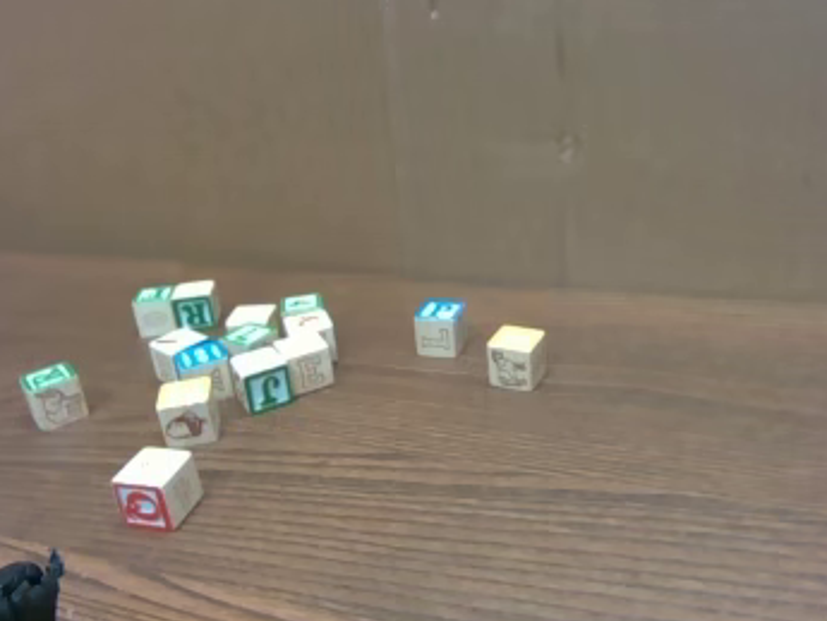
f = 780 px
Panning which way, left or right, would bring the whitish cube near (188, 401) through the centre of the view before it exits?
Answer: left
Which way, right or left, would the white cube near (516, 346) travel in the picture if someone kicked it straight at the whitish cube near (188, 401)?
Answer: left
